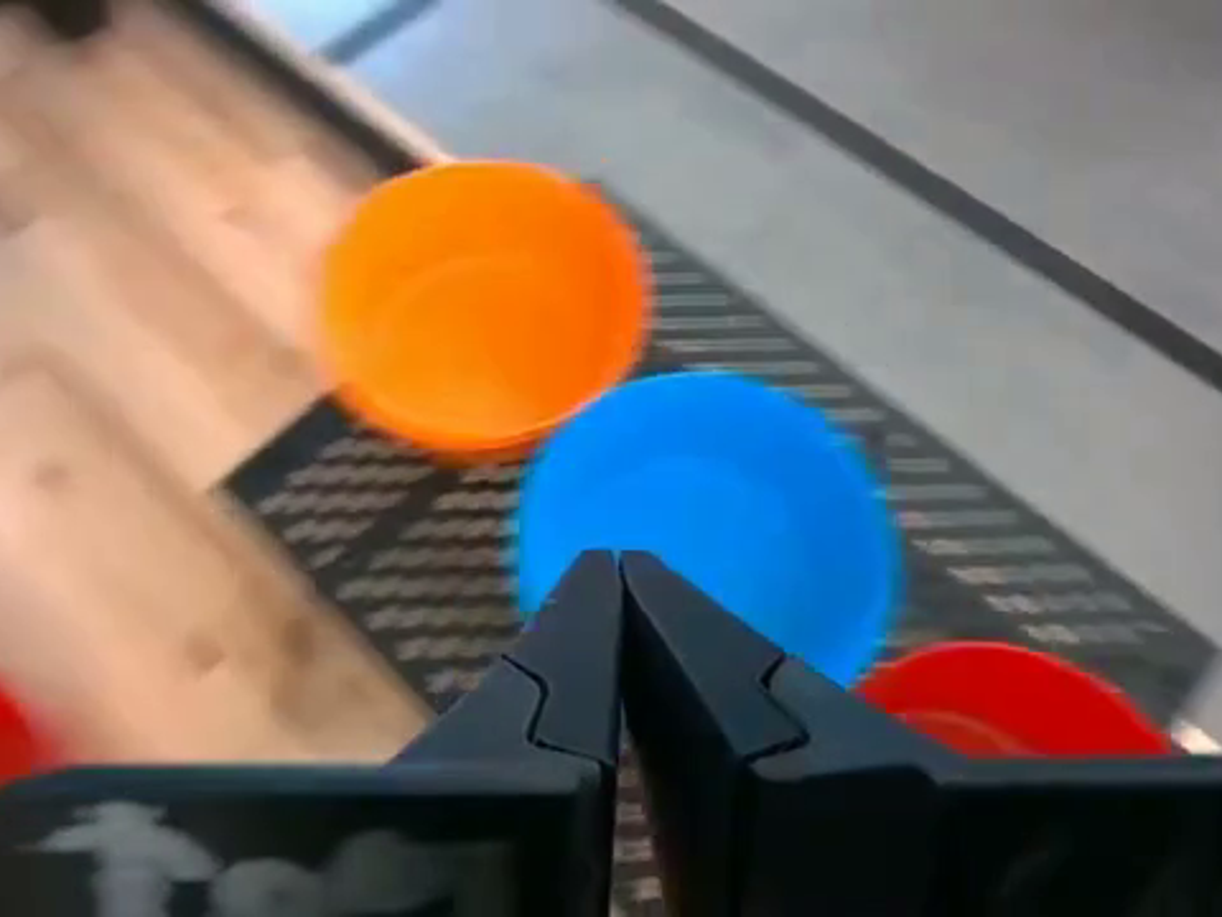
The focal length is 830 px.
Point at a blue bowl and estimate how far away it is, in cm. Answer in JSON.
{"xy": [709, 523], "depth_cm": 29.6}
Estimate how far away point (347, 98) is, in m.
0.56
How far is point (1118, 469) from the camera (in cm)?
137.9
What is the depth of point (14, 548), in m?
0.45
